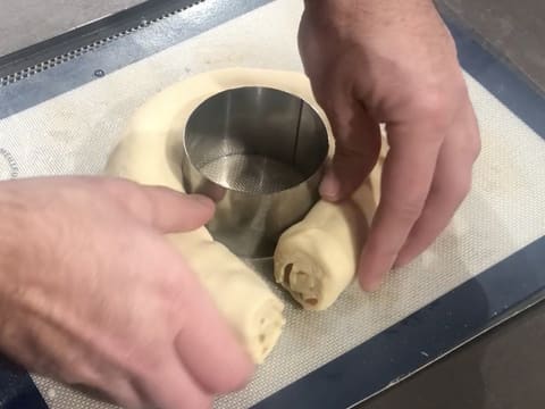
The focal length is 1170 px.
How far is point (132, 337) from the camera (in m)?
0.548
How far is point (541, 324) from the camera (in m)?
0.760
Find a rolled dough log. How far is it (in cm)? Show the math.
Position in the image: (165, 170)
Opposite edges: (176, 84), (256, 361)
Span in the image = √((256 - 176)² + (361 - 84)²) = 288 px
True span ≈ 18.0 cm
Distance from the camera = focal length · true span / span in the image = 1170 · 18.0 / 288 = 73.1 cm
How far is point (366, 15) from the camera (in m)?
0.664
